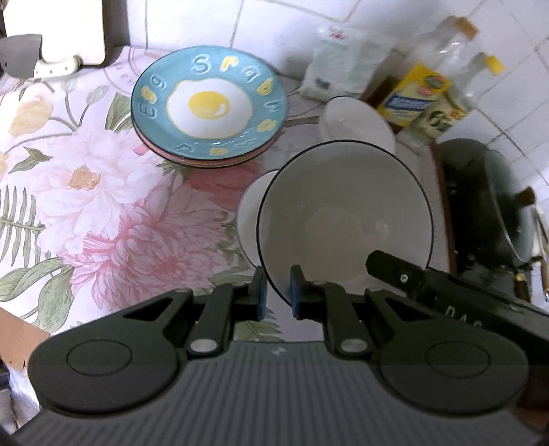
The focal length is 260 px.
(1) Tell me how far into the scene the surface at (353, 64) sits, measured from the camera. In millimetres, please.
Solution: 336 millimetres
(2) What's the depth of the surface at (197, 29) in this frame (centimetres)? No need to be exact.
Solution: 31 centimetres
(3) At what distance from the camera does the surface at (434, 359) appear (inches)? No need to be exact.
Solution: 2 inches
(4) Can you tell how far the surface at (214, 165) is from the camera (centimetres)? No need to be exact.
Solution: 27 centimetres
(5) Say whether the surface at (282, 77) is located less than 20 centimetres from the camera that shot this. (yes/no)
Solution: no
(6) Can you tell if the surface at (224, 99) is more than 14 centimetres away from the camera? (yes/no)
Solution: yes
